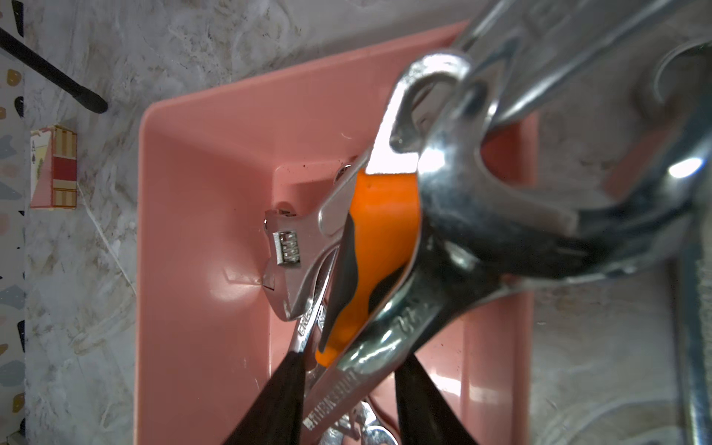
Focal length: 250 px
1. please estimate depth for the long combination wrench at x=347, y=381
around 0.087 meters
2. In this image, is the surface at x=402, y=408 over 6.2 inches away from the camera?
nope
